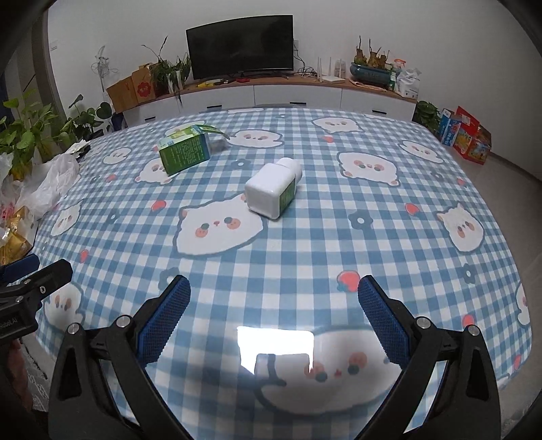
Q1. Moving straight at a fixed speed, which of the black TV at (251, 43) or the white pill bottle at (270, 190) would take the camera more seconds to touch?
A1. the black TV

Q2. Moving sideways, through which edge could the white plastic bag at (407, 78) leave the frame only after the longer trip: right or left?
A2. left

